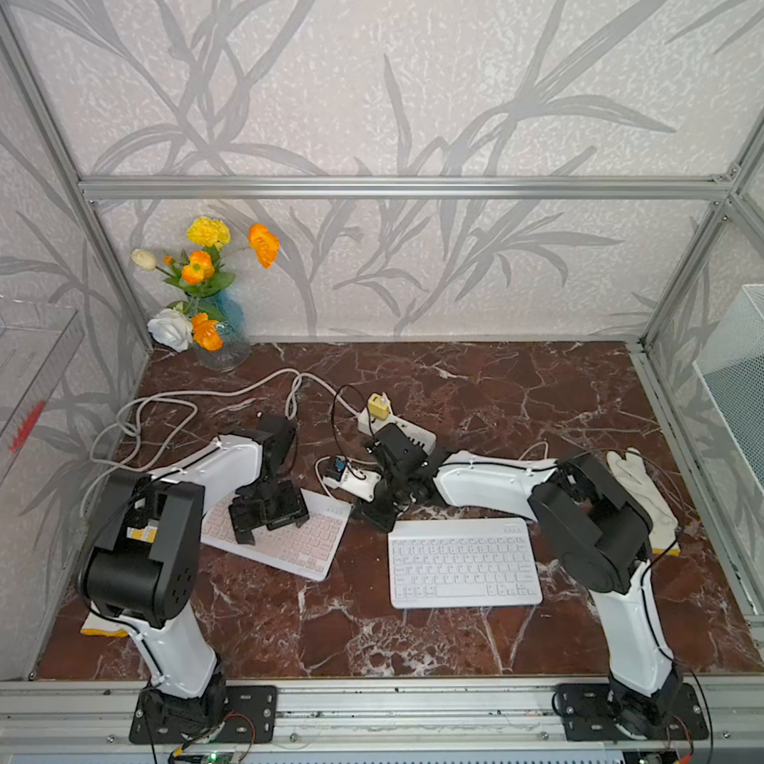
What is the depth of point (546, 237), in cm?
107.0
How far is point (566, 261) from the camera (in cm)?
112.0
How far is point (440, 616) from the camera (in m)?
0.84
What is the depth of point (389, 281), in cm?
115.8
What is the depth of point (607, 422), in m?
1.09
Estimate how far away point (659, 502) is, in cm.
95.8
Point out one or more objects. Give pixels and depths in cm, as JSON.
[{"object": "aluminium front rail", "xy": [749, 715], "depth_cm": 76.5}, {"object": "power strip white cord", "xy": [279, 371], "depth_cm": 116.3}, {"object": "flower bouquet in vase", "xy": [207, 320], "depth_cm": 90.4}]
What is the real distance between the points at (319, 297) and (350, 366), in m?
0.17
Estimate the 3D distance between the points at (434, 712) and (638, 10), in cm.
107.4
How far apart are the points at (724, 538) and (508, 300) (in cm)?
62.9
